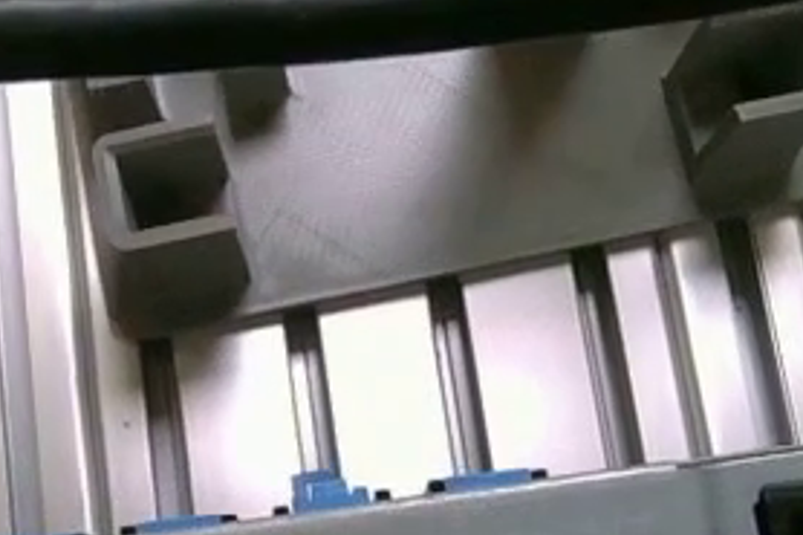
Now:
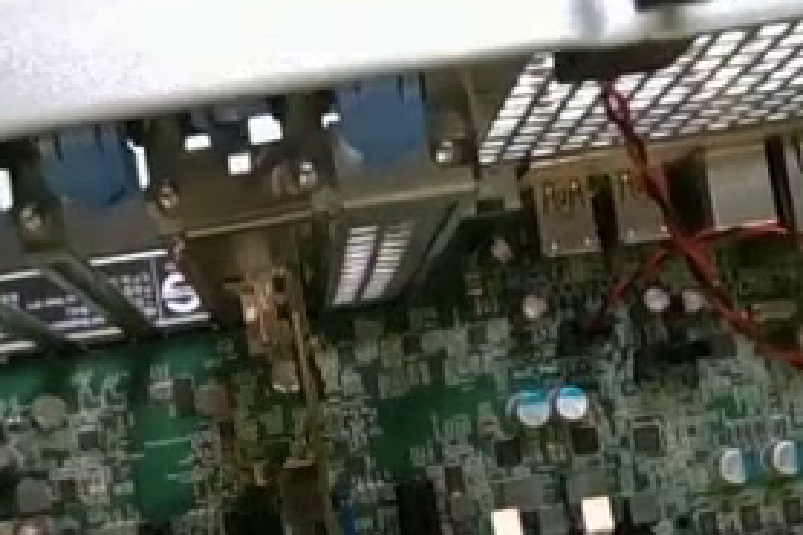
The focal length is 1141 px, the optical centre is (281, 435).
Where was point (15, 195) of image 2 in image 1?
out of view
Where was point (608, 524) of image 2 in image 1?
out of view
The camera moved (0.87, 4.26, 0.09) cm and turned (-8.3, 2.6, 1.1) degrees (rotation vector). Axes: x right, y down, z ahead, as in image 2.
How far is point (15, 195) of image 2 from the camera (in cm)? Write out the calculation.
Same point in image 1: out of view, so can't triangulate
Estimated depth ≈ 16.4 cm
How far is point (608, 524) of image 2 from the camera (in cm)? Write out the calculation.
Same point in image 1: out of view, so can't triangulate
Estimated depth ≈ 25.2 cm
